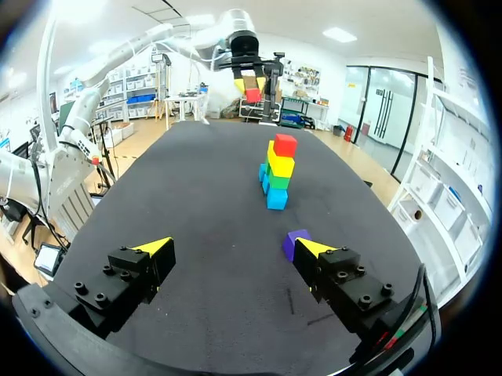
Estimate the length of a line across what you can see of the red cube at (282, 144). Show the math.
True span ≈ 3.6 cm
Opposite edges: (273, 144), (295, 146)
Span in the image = √((295 - 273)² + (146 - 144)²) = 22 px
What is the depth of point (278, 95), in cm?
348.4
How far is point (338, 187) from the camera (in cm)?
37.1
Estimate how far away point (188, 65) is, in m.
3.45
